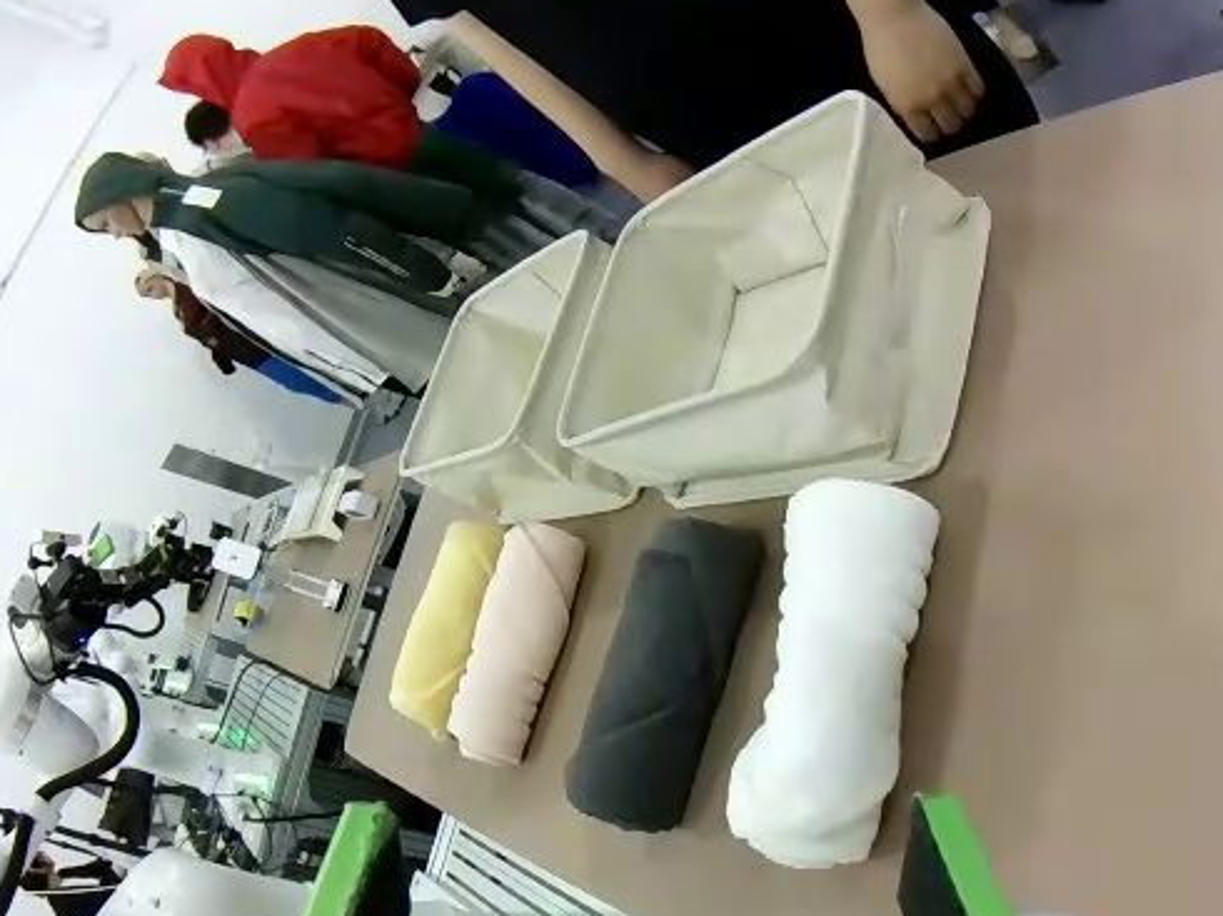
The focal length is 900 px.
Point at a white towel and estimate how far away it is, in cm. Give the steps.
Pixel: (834, 665)
Opposite edges: (794, 867), (875, 484)
Apparent size = √((875 − 794)² + (867 − 484)²) = 391 px
Physical size ≈ 20.8 cm
Distance = focal length × physical size / apparent size = 900 × 20.8 / 391 = 47.9 cm
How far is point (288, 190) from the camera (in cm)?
195.8
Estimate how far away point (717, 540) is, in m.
0.589
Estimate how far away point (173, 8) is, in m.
3.362
